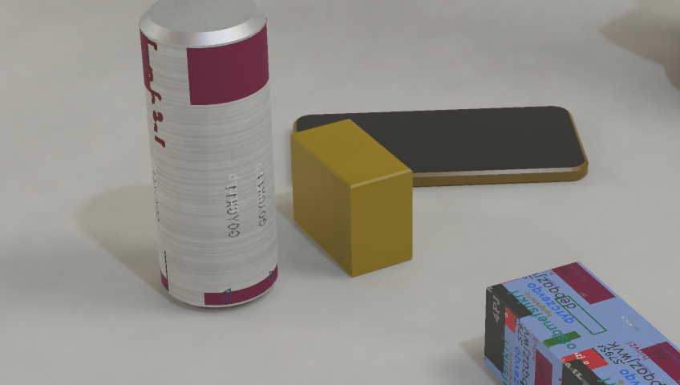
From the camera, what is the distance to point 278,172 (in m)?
0.845

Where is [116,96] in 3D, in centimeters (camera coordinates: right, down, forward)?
(-12.4, -5.3, 92.4)

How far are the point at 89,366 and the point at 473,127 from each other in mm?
264

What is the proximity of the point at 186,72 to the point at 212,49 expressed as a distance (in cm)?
1.5

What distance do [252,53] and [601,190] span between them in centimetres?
22.4

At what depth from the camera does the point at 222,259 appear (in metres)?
0.719

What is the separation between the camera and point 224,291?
0.727 metres

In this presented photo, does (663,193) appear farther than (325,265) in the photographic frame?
Yes

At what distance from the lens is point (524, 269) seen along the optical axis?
0.761m

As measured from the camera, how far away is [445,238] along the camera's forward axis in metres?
0.785

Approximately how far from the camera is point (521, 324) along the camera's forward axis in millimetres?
655

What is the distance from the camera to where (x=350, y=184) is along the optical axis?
0.734m

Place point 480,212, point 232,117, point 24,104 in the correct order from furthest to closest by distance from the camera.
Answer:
point 24,104 → point 480,212 → point 232,117

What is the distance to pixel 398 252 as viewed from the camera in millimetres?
763

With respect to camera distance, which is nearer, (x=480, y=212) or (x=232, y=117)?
(x=232, y=117)

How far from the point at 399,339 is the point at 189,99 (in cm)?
13.8

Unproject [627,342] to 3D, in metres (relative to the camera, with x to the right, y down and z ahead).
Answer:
(0.111, 0.058, 0.640)
